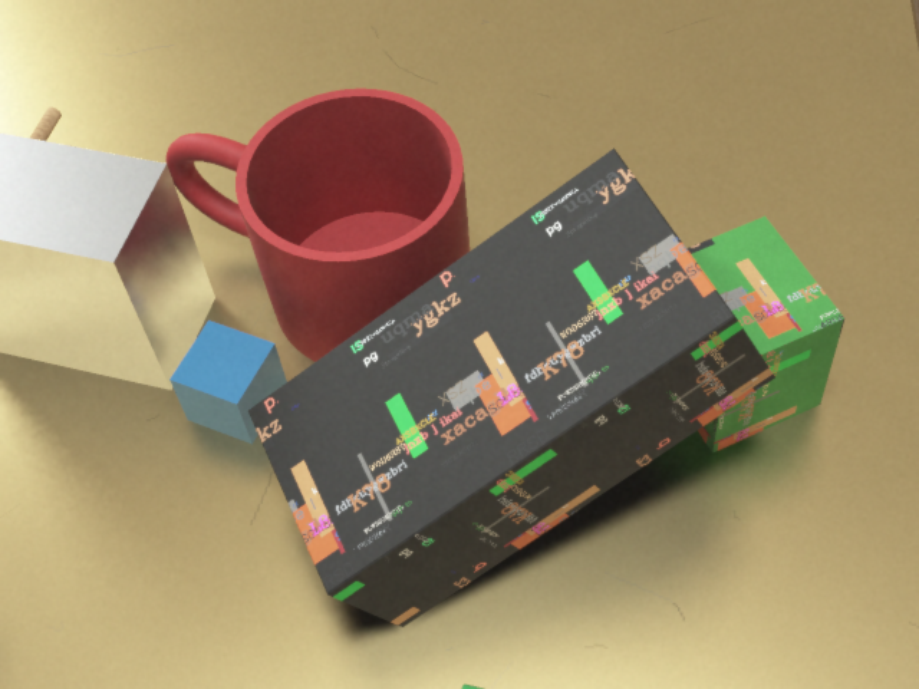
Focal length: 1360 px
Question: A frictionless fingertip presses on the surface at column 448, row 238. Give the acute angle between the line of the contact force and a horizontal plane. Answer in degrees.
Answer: 0 degrees

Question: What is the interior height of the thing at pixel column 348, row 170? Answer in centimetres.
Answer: 6 centimeters

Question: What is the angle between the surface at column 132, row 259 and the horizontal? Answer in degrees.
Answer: 90 degrees

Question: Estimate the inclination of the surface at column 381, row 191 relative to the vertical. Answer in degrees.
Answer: 1 degree

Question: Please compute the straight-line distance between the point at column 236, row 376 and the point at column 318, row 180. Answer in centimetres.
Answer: 9 centimeters

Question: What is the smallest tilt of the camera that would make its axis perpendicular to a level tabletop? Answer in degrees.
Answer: 35 degrees

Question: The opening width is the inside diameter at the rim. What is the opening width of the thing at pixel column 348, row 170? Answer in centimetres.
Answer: 7 centimeters

